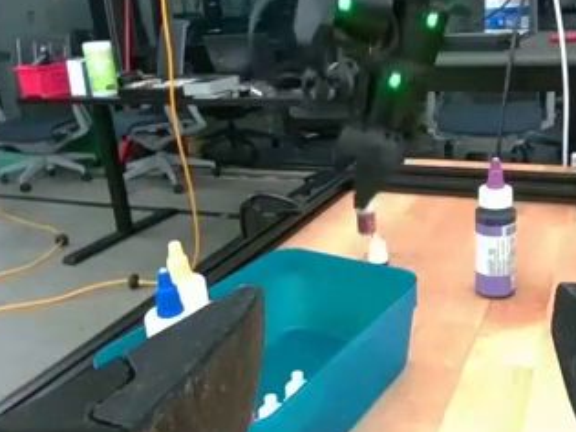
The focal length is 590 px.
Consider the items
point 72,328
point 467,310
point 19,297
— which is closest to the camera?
point 467,310

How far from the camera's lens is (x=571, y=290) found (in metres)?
0.097

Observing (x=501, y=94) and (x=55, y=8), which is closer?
(x=501, y=94)

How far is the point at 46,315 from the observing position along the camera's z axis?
2.525 metres

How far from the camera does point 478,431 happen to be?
1.148 feet

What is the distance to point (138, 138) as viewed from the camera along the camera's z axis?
13.270 feet

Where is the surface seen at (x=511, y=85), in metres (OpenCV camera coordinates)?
(0.401, -0.235, 1.019)

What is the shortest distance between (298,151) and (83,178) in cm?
172.1

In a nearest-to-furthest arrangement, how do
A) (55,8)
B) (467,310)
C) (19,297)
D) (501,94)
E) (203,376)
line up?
1. (203,376)
2. (467,310)
3. (501,94)
4. (19,297)
5. (55,8)

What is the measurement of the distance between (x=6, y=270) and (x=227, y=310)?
322.0 cm

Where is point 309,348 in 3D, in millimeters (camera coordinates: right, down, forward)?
(18, 102, 458)

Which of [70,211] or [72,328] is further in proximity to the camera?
[70,211]

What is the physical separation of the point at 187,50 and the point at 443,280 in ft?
9.891

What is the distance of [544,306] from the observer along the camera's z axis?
1.573ft

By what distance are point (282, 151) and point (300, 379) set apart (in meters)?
3.348

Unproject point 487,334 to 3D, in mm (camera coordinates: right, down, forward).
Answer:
(157, 93, 450)

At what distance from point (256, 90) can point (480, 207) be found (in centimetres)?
198.1

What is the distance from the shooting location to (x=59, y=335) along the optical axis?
236.2 centimetres

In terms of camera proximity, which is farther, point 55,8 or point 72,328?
point 55,8

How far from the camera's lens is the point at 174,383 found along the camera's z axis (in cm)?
7.0

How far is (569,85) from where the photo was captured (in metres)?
0.929

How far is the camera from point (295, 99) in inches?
85.43

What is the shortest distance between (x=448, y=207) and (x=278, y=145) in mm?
3040
